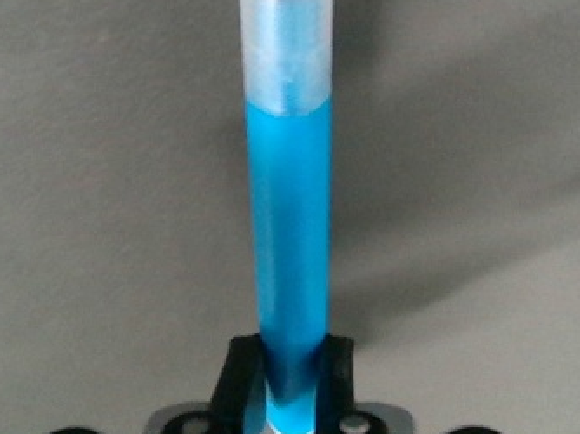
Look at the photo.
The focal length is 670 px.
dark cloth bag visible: no
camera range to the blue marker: 124mm
